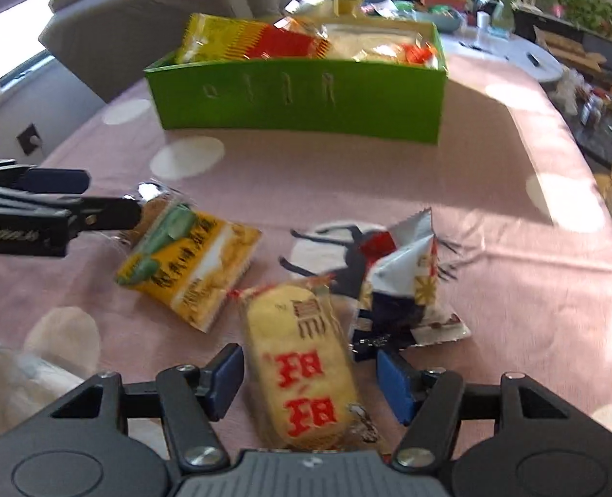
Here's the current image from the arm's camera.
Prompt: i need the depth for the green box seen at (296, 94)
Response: approximately 28.5 centimeters

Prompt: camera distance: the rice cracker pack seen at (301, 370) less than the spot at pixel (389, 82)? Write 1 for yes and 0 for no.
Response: 1

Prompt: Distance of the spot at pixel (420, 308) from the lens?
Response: approximately 15.5 centimeters

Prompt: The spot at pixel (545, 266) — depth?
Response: approximately 18.8 centimeters

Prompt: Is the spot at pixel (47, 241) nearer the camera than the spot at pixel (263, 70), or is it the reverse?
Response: the spot at pixel (47, 241)

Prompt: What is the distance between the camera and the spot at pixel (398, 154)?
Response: approximately 27.7 centimeters

